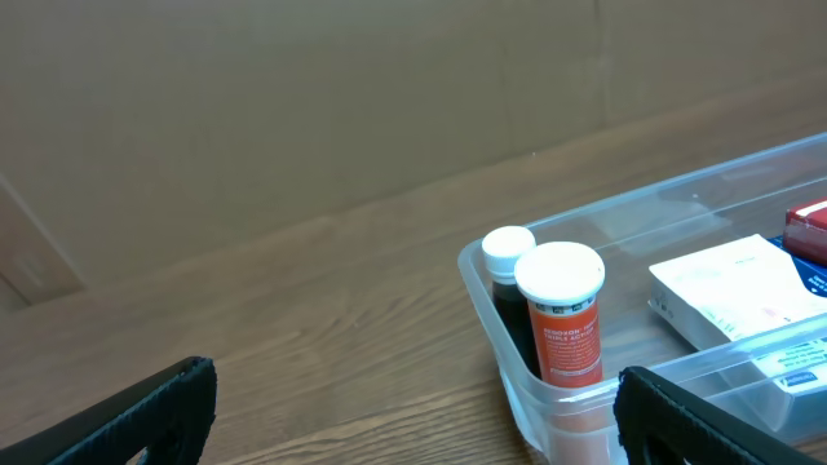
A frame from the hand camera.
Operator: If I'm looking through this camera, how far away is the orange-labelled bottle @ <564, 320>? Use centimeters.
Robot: It's about 15.5 centimetres away.
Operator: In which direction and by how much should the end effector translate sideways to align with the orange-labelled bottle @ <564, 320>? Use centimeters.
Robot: I'd say 5.6 centimetres right.
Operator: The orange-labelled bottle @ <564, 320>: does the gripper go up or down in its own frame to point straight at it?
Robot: It's down in the gripper's frame.
